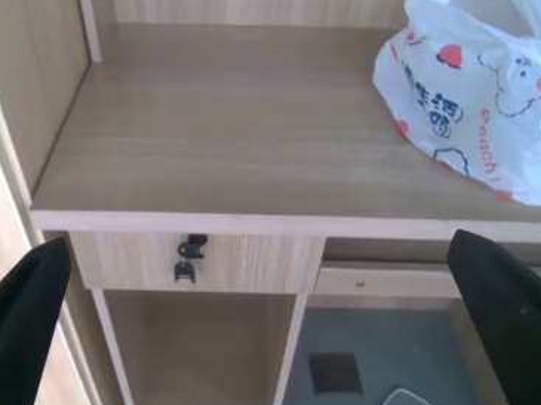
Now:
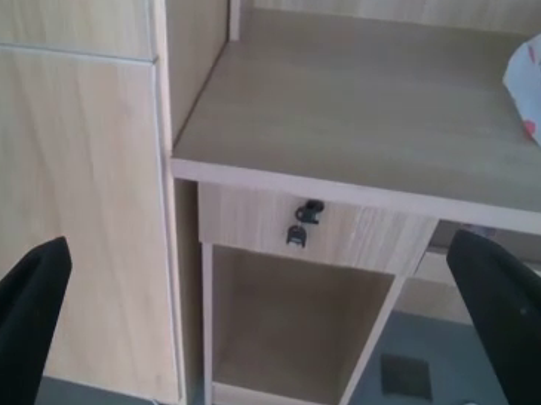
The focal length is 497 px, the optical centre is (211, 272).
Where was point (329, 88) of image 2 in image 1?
[201, 106]
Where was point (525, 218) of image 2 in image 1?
[408, 226]
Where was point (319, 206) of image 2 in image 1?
[201, 240]
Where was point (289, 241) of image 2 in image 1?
[178, 277]
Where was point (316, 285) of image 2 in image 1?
[234, 296]
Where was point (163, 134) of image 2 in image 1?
[16, 184]
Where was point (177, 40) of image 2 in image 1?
[9, 81]
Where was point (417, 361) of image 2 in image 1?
[342, 354]
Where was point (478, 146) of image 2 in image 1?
[355, 152]
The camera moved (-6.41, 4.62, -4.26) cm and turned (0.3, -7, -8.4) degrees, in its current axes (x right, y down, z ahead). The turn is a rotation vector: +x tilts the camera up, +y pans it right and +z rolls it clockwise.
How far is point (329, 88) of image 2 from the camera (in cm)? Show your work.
In image 1: (201, 106)
Lens distortion: small
Corrected for the turn = (201, 106) rotated by (-0.3, 7, 8.4) degrees = (286, 112)
Disparity in x = 286 - 329 = -43 px
Pixels from centre = 286 - 211 = 75 px
Depth = (focal length * move right - pixels from centre * move ahead) / disparity = (497 * (-6.41) - 75 * (-4.26)) / (-43) = (-3185.77 - (-319.5)) / (-43) = -2866.27 / (-43) = 66.7 cm
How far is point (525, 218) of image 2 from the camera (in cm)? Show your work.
In image 1: (408, 226)
Lens distortion: small
Corrected for the turn = (408, 226) rotated by (-0.3, 7, 8.4) degrees = (487, 262)
Disparity in y = 262 - 218 = 44 px
Pixels from centre = 262 - 272 = -10 px
Depth = (focal length * move down - pixels from centre * move ahead) / disparity = (497 * 4.62 - (-10) * (-4.26)) / 44 = (2296.14 - 42.6) / 44 = 2253.54 / 44 = 51.2 cm
